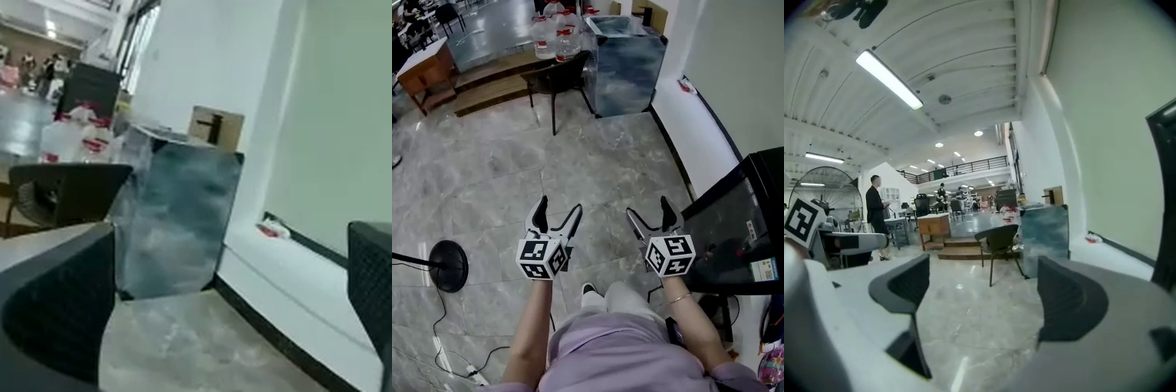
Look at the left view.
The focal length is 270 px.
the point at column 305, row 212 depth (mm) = 1387
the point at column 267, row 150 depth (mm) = 1506
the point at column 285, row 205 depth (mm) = 1498
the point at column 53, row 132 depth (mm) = 1701
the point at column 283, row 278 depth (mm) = 1242
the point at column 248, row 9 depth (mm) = 1457
